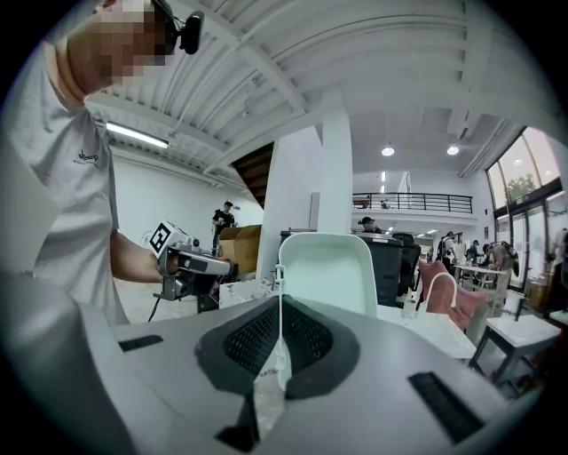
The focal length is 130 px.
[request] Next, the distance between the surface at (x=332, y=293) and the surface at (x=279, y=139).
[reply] roughly 2.04 m
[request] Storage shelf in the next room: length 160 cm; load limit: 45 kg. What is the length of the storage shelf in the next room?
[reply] The storage shelf is 160 cm long.
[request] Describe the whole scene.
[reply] A person in a light T-shirt stands on the left holding a gripper-like device, with a pale green tray near the centre. Behind them is a spacious white room with an upper-level railing, and several other people are in the background. On the right there are tables, a pinkish-red bag and tall windows.
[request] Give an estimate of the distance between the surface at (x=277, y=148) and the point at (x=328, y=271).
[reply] roughly 1.91 m
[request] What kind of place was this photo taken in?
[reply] It was taken inside a large, bright room with white walls, a high ceiling and tall windows on the right.
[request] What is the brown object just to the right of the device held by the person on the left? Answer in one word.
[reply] Box
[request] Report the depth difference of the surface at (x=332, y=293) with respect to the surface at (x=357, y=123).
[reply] roughly -3.01 m
